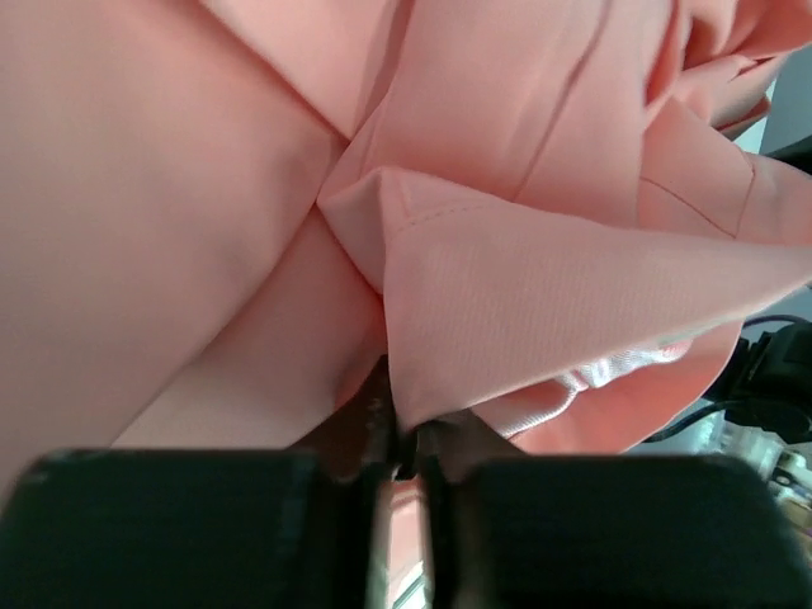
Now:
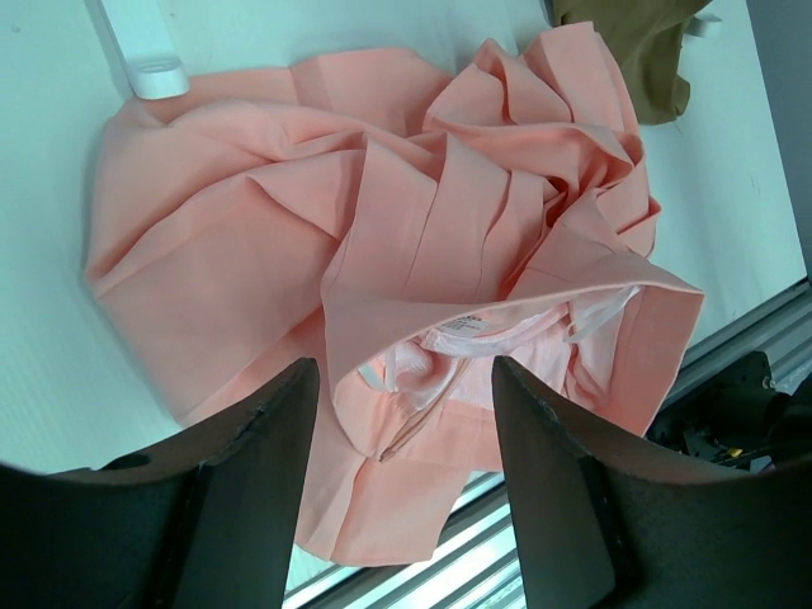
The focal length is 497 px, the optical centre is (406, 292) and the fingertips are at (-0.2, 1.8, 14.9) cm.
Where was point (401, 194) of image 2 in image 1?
[529, 25]
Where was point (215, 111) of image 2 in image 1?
out of view
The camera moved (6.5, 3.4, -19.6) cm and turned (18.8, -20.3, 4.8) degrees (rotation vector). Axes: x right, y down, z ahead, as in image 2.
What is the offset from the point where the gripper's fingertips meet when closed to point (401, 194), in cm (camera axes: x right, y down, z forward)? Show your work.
Same point in image 1: (529, 25)
Lens distortion: small
Without the rotation = (529, 25) rotated by (-18.8, 20.3, -4.8) degrees = (696, 170)
Disparity in x = 696 - 401 = 295 px
Pixels from centre = 696 - 406 = 290 px
Depth = (focal length * move right - pixels from centre * move ahead) / disparity = (497 * 6.5 - 290 * (-19.6)) / 295 = (3230.5 - (-5684)) / 295 = 8914.5 / 295 = 30.2 cm
Right of the camera = (x - centre x) * depth / focal length = (401 - 406) * 30.2 / 497 = -0.3 cm
Down from the camera = (y - centre y) * depth / focal length = (194 - 292) * 30.2 / 497 = -6.0 cm
From the fingertips = (right, down, depth) - fingertips = (-0.3, -6.0, 30.2) - (-0.2, 1.8, 14.9) = (-0.1, -7.8, 15.3) cm
Is that point where the fingertips would close? no
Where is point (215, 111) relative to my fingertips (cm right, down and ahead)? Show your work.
Same point in image 1: out of view, so can't triangulate
Depth by eye ~ 28.2 cm
Right of the camera = (x - centre x) * depth / focal length = (215 - 406) * 28.2 / 497 = -10.8 cm
Down from the camera = (y - centre y) * depth / focal length = (111 - 292) * 28.2 / 497 = -10.3 cm
From the fingertips = (right, down, depth) - fingertips = (-10.8, -10.3, 28.2) - (-0.2, 1.8, 14.9) = (-10.6, -12.1, 13.3) cm
Is that point where the fingertips would close? no
